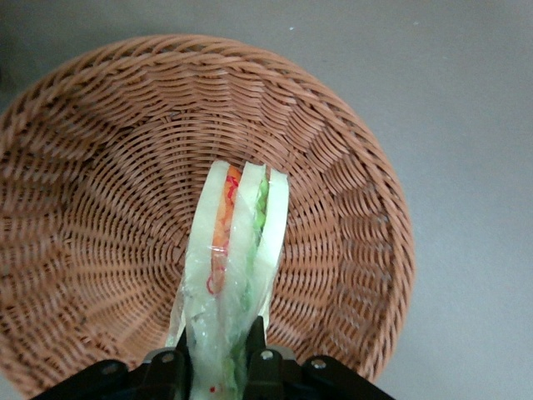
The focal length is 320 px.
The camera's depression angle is 81°.
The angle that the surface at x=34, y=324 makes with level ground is 55°.
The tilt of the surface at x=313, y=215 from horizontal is 11°.
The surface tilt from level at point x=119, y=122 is 60°.
